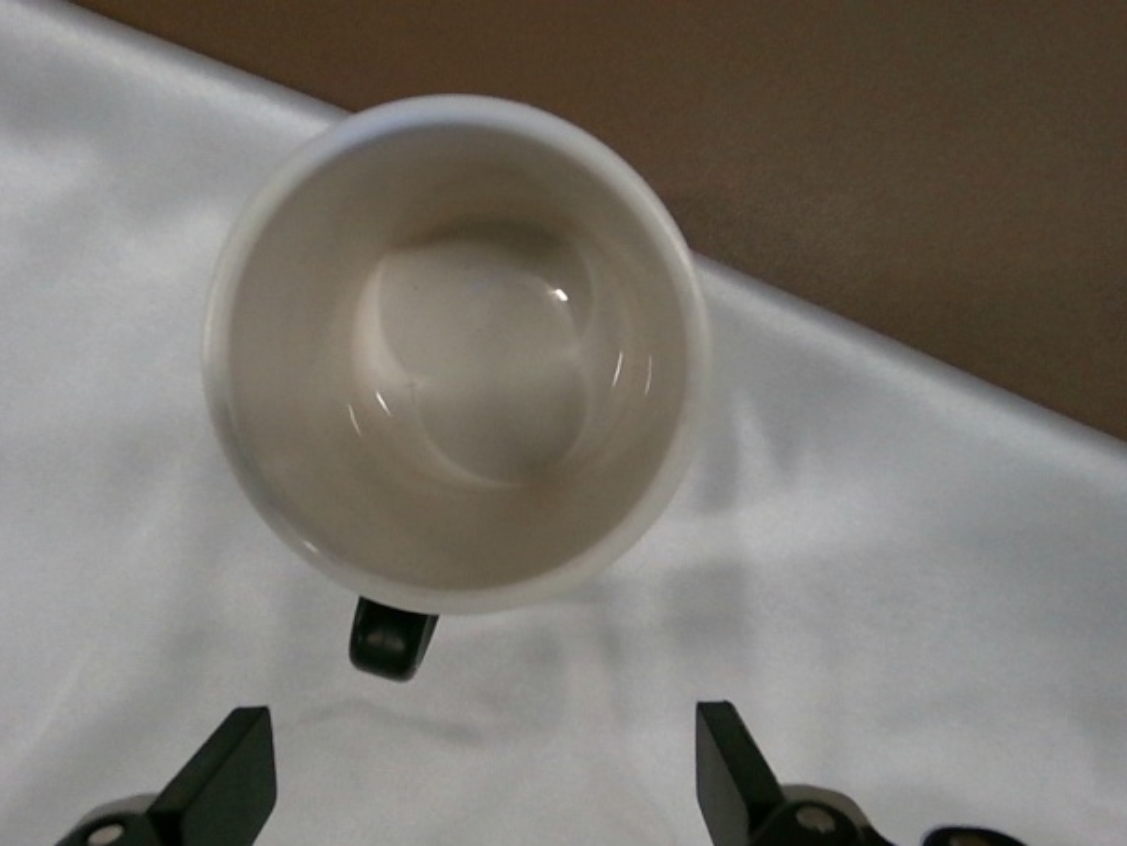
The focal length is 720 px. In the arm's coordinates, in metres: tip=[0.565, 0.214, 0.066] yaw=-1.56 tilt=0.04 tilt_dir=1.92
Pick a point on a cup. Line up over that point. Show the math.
Cup: at (458, 344)
Going straight down, the gripper lands at: (506, 608)
Gap right in the image ≈ -0.013 m
Gap up in the image ≈ 0.084 m
Image right, in the arm's axes = (cos(yaw), sin(yaw)) = (cos(-1.56), sin(-1.56)) = (0.011, -1.000)
Image up, in the arm's axes = (-sin(yaw), cos(yaw)) = (1.000, 0.011)
Move = gap right · image right + gap up · image up = -0.013 · (0.011, -1.000) + 0.084 · (1.000, 0.011) = (0.084, 0.014) m
Target = tip + move = (0.565, 0.214) + (0.084, 0.014) = (0.649, 0.228) m
Distance to move = √(0.084² + 0.014²) = 0.085 m
Lined up before the move (within 0.02 m)? 0.085 ≥ 0.02, so no
